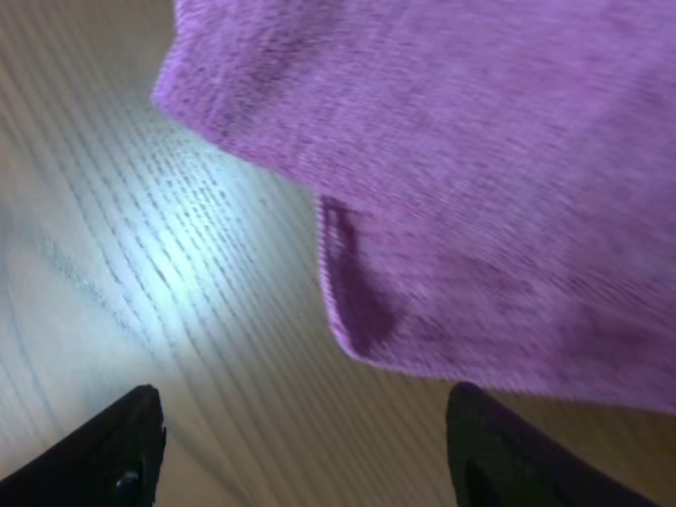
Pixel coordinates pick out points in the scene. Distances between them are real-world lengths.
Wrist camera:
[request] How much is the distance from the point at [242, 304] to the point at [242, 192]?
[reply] about 4.6 cm
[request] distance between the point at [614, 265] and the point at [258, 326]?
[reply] about 12.5 cm
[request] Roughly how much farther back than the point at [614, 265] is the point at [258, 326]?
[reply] about 4.0 cm
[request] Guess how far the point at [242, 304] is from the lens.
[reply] about 18.4 cm
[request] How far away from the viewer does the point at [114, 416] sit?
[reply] about 7.5 cm
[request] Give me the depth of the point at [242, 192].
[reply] about 17.6 cm
